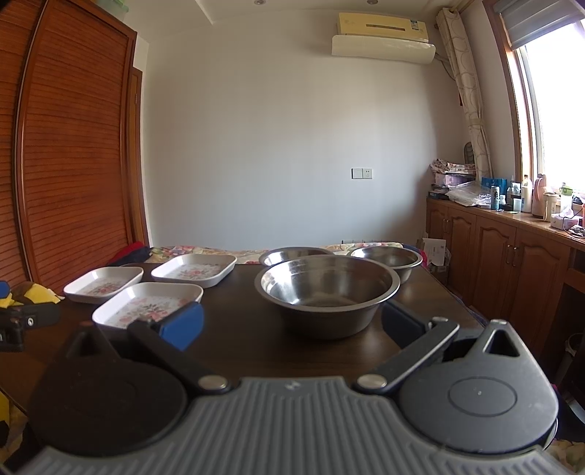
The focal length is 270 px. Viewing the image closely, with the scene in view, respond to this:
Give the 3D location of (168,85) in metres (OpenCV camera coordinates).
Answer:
(-1.182, -1.444, 2.013)

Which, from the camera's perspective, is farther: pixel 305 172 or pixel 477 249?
pixel 305 172

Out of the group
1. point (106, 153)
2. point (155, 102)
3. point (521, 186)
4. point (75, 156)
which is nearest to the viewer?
point (75, 156)

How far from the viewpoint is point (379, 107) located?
79.47 inches

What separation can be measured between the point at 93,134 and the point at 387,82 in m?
2.21

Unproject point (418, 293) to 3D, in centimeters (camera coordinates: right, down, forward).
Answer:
(18.9, 8.1, 37.9)

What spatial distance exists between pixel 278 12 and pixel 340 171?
5.446ft

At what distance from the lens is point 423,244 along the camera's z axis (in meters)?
2.06

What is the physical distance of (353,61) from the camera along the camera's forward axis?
6.330ft

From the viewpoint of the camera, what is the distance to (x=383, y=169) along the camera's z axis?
2.14 meters

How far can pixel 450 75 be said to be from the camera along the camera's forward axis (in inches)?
73.57

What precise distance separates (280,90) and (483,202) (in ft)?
5.84

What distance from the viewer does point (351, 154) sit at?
2.12m

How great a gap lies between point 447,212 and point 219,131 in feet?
6.45

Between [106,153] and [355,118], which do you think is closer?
[106,153]

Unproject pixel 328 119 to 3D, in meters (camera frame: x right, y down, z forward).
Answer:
(0.281, -0.999, 2.065)

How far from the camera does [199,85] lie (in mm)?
2015

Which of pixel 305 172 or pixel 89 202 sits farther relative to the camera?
pixel 305 172

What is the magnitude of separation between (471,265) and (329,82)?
1.79 metres

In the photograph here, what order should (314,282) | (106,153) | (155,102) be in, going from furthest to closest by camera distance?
(155,102), (106,153), (314,282)

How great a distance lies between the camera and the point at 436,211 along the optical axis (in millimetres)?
1995

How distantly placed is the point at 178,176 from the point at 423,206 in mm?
2194

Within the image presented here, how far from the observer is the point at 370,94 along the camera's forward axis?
6.545 feet
